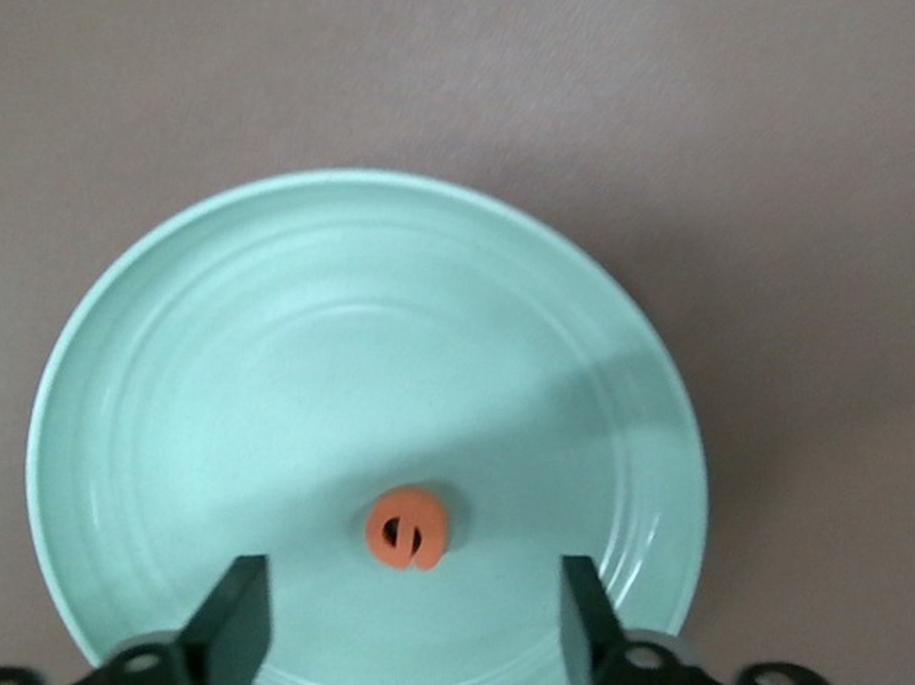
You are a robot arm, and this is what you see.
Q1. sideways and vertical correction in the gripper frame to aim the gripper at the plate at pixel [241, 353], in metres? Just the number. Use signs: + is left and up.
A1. 0.055, 0.050

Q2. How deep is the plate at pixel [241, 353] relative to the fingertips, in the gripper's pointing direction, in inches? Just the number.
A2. 1.9

